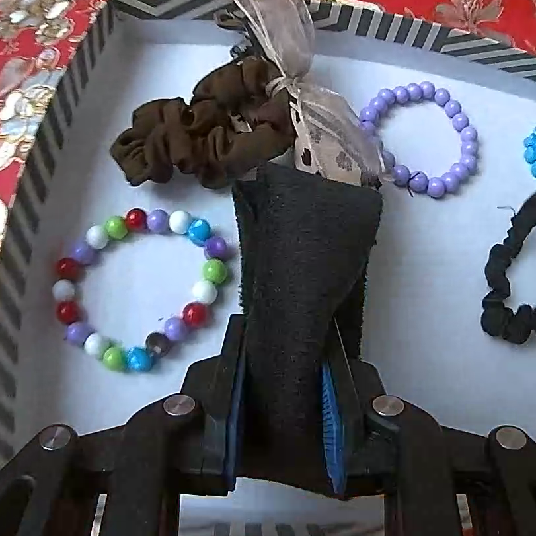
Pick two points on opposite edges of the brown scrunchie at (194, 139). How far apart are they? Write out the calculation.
True span ≈ 7.4 cm
Edge pixels: (125, 173), (287, 94)
Span in pixels = √((287 − 125)² + (173 − 94)²) = 180 px
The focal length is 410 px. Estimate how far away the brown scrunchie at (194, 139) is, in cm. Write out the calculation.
Depth = focal length × true span / span in pixels = 410 × 7.4 / 180 = 16.9 cm
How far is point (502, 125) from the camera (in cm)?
20.9
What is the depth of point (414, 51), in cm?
20.2
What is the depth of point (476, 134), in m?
0.195
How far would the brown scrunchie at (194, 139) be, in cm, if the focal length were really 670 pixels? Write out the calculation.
Depth = focal length × true span / span in pixels = 670 × 7.4 / 180 = 27.5 cm
